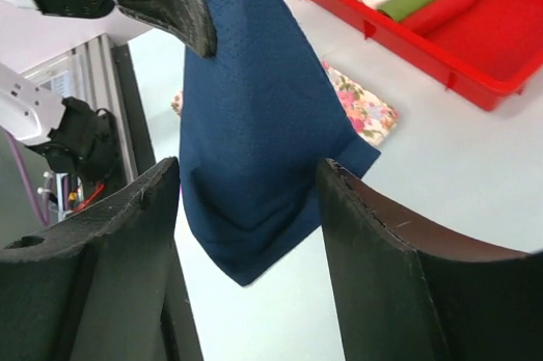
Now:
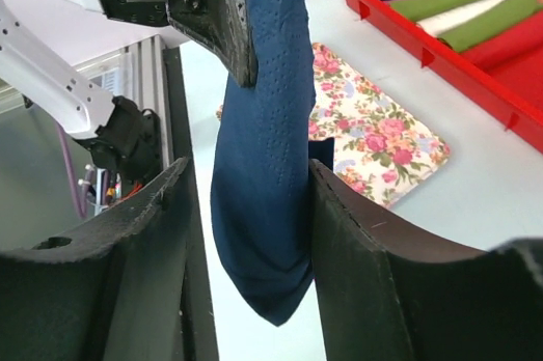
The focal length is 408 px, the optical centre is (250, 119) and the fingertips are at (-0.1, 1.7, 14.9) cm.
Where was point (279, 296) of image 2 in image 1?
[247, 257]
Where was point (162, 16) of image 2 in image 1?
[97, 6]
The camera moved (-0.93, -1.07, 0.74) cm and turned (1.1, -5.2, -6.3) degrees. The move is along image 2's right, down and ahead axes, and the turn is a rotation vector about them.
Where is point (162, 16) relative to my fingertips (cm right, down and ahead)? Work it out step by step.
Same point in image 1: (97, 6)
Lens distortion: small
Without the rotation = (97, 6) rotated by (-1.1, 5.2, 6.3) degrees = (151, 4)
Shift in y = 4 − 16 = -12 px
Pixels from centre = 4 − 119 = -115 px
Depth = (focal length × move down − pixels from centre × move ahead) ÷ shift = (408 × (-1.07) − (-115) × 0.74) ÷ (-12) = (-436.56 − (-85.1)) ÷ (-12) = -351.46 ÷ (-12) = 29.3 cm
Right of the camera = (x − centre x) × depth ÷ focal length = (162 − 250) × 29.3 ÷ 408 = -6.3 cm
Down from the camera = (y − centre y) × depth ÷ focal length = (16 − 119) × 29.3 ÷ 408 = -7.4 cm
From the fingertips = (right, down, depth) − fingertips = (-6.3, -7.4, 29.3) − (-0.1, 1.7, 14.9) = (-6.2, -9.1, 14.4) cm
Between the fingers? no
